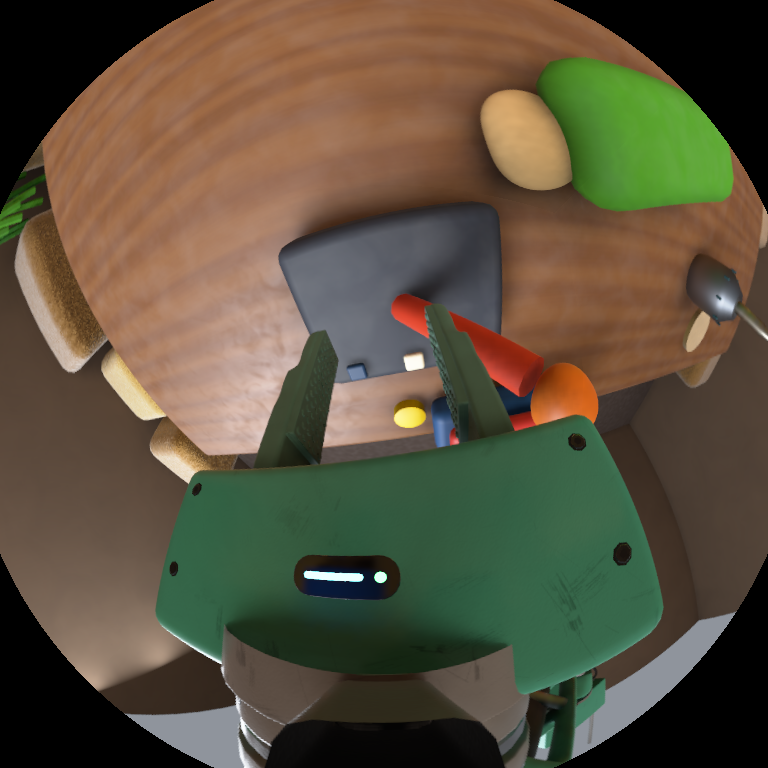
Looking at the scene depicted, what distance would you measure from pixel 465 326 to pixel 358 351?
0.114 m

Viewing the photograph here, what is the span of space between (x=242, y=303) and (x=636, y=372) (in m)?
0.646

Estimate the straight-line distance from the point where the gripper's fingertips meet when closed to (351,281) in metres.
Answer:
0.066

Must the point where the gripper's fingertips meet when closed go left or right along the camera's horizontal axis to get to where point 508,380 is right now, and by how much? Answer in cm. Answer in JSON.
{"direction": "right", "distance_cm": 6.5}

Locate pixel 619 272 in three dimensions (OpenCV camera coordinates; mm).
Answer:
(300, -142, 199)

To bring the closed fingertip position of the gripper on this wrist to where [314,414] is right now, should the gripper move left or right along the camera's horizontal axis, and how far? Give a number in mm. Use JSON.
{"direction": "left", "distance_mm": 25}

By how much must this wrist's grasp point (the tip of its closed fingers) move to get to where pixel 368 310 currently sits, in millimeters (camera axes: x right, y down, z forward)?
(-10, -27, 59)

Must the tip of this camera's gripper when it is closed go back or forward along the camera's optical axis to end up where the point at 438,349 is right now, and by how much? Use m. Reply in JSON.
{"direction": "back", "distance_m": 0.043}

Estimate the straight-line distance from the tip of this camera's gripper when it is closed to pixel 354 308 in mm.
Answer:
68

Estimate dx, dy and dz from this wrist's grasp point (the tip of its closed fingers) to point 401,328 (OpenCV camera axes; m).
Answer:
(0.018, -0.015, 0.071)

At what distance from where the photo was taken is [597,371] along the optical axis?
12.21 inches

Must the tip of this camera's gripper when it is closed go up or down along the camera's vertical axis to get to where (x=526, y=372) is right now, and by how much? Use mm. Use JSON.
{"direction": "down", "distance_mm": 28}

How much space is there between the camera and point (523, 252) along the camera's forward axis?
0.205m

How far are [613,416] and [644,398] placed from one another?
0.449m

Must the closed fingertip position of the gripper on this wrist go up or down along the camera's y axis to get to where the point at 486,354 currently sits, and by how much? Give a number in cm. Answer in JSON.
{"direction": "down", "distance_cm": 1.8}

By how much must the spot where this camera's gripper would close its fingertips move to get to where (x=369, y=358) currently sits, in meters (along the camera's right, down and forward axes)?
(-0.010, 0.009, 0.092)

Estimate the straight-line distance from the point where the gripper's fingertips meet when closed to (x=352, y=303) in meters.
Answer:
0.067

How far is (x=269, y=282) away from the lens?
0.228 metres

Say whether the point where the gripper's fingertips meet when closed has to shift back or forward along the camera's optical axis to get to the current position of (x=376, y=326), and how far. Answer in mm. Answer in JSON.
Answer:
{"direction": "forward", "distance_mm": 69}

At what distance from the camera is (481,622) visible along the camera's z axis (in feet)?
0.075
